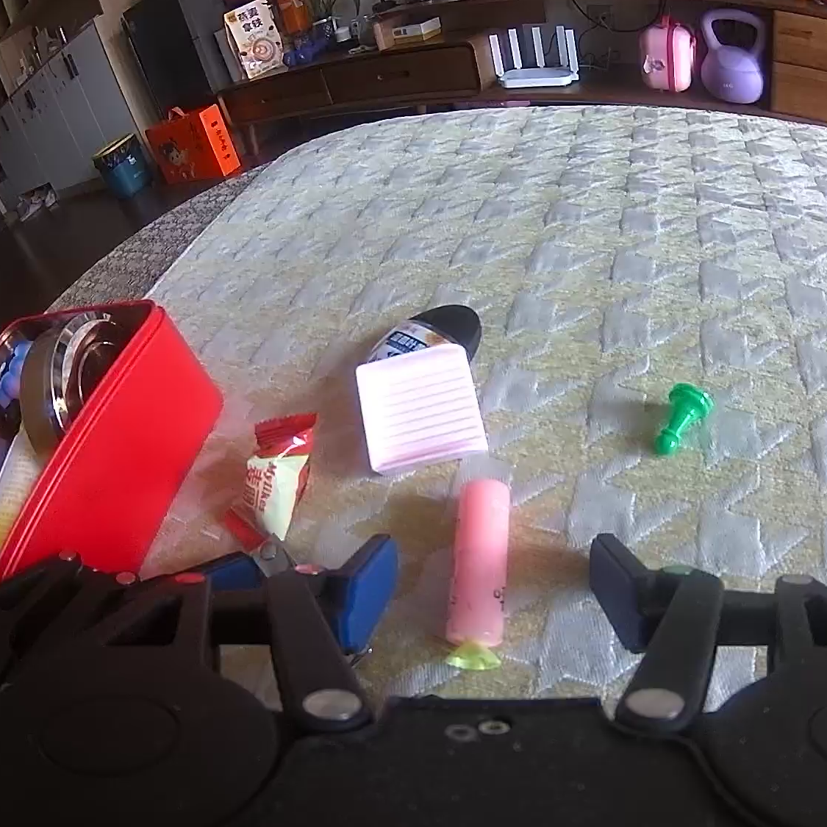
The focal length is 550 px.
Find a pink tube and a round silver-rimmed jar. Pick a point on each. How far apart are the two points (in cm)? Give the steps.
Pink tube: pixel (478, 565), depth ≈ 15.4 cm
Round silver-rimmed jar: pixel (62, 389), depth ≈ 16.2 cm
Offset in the image plane ≈ 17.1 cm
Depth offset = 16.2 - 15.4 = 0.8 cm
Distance = sqrt(offset in the image plane^2 + depth offset^2) = sqrt(17.1^2 + 0.8^2) = 17.1 cm
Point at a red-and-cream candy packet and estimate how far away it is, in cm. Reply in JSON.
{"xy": [276, 478], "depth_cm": 18.4}
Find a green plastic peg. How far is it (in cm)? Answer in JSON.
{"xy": [684, 418], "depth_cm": 18.5}
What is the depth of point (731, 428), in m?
0.19
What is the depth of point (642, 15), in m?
1.31
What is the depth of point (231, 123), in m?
1.80
